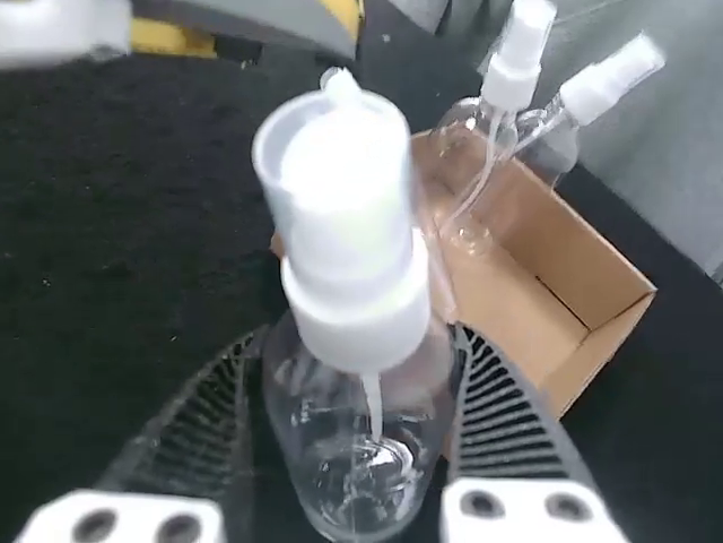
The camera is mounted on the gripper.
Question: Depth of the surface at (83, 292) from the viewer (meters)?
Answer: Approx. 0.227 meters

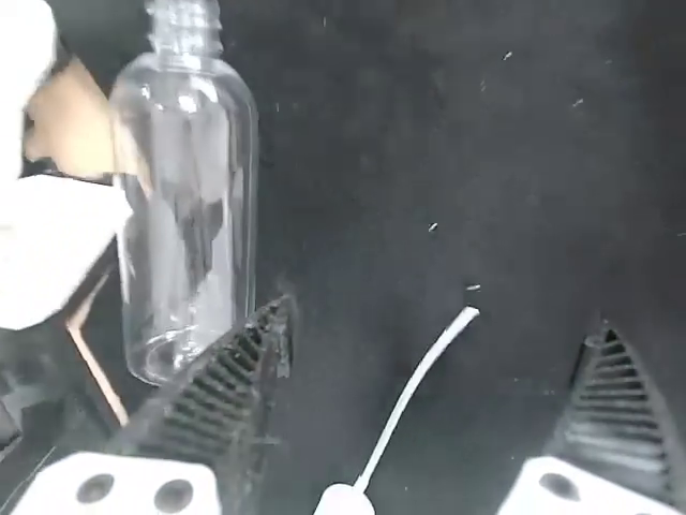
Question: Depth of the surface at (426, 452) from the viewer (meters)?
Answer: Approx. 0.193 meters

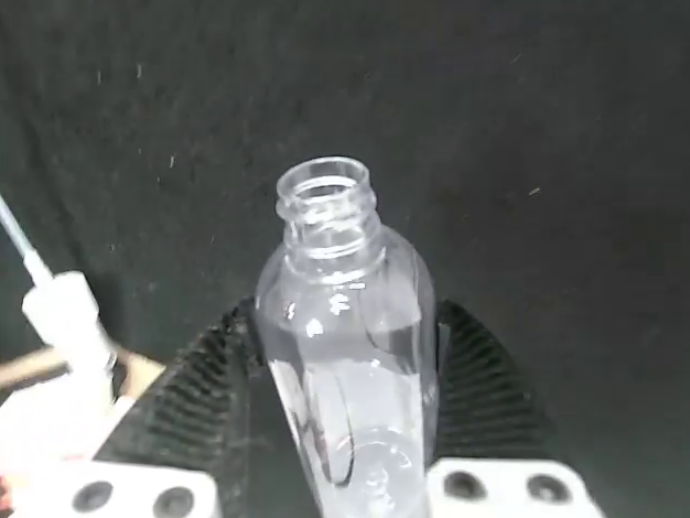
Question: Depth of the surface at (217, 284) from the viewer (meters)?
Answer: Approx. 0.206 meters

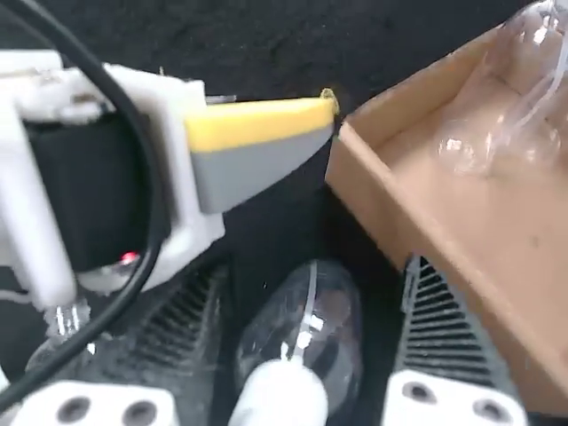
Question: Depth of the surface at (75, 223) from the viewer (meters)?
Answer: Approx. 0.090 meters

